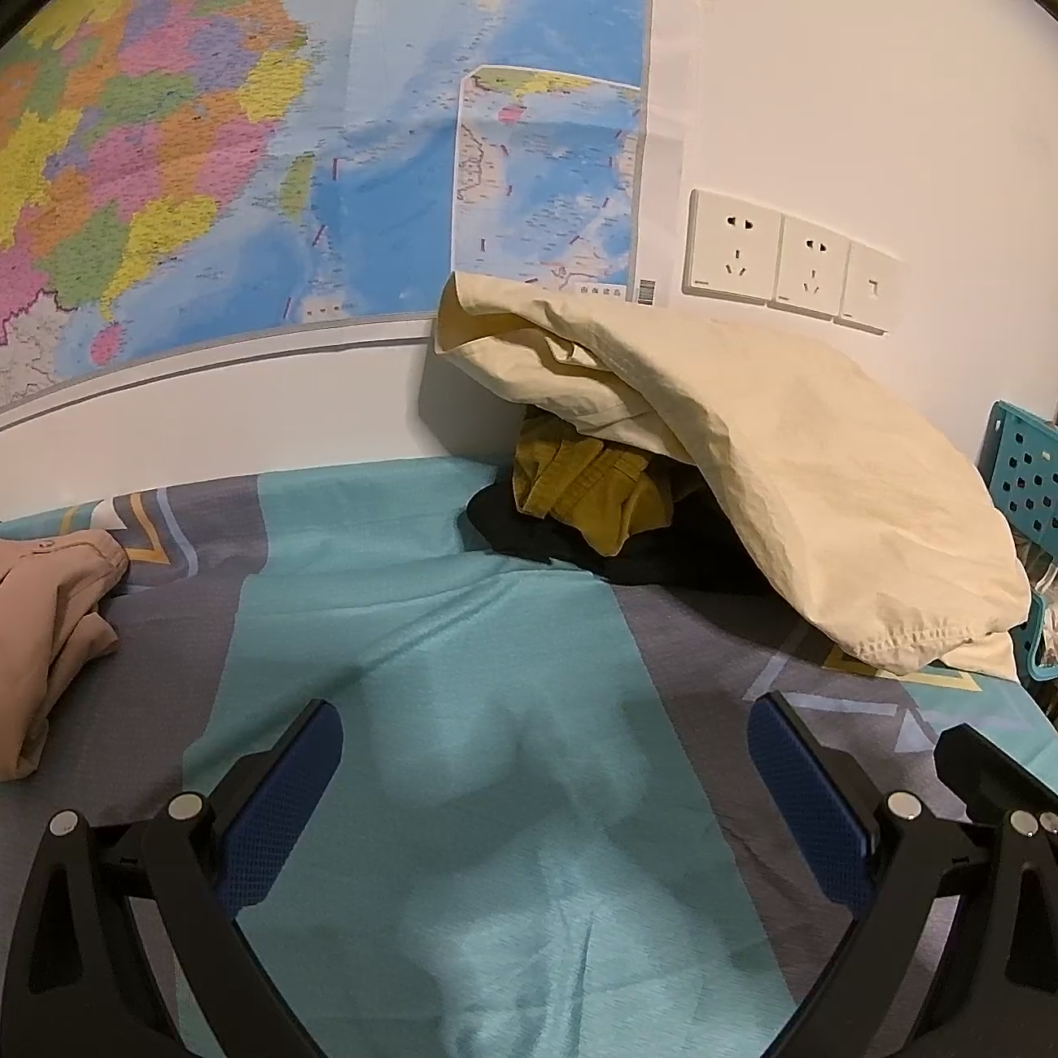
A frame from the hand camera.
Horizontal direction for moving the cream garment near [854, 504] to the olive-yellow garment near [610, 490]? (left/right)
Answer:
left
In which direction, left or right, would the black garment near [701, 553] need to slide to be horizontally centred in this wrist-camera image?
Answer:
left
Is the olive-yellow garment near [610, 490] too wide to be grasped by fingers that can open only to 90 millimeters? Write 1 for yes and 0 for no.
Answer:
0
Keeping the cream garment near [854, 504] where it is, which way must the coloured map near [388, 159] be moved to reach it, right or left?
Answer:
right
Tell me whether the olive-yellow garment near [610, 490] needs to go down or up in the image to reach the coloured map.
Answer:
up
vertically in the picture, does the cream garment near [854, 504] go down or up to reach the coloured map?
Answer:
up
